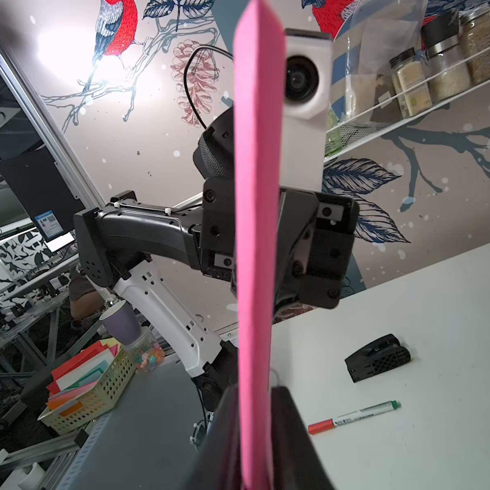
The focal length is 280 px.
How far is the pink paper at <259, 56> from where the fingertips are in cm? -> 9.4 cm away.
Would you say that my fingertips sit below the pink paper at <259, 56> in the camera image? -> Yes.
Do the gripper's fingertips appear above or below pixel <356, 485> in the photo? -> The gripper's fingertips appear above pixel <356, 485> in the photo.
